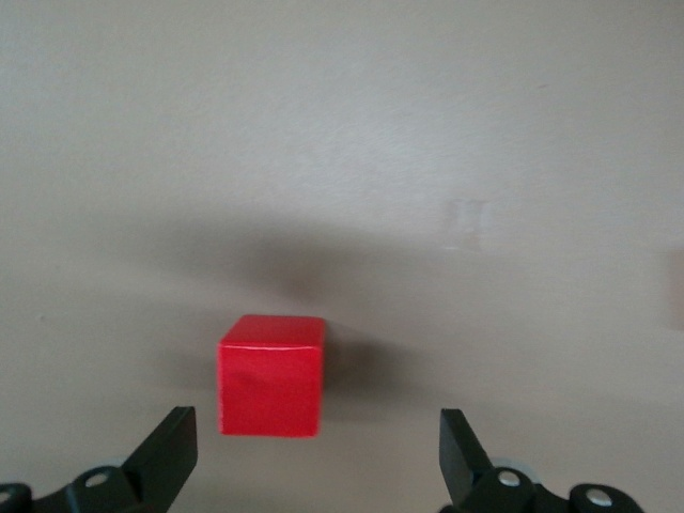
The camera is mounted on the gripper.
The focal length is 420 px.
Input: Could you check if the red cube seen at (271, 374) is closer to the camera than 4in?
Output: No.
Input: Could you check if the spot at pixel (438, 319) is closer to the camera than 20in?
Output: Yes.
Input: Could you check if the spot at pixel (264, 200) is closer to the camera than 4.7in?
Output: No.
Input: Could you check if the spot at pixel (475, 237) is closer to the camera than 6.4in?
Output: No.
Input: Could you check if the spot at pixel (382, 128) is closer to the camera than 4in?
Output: No.
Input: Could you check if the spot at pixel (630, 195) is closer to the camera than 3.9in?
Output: No.
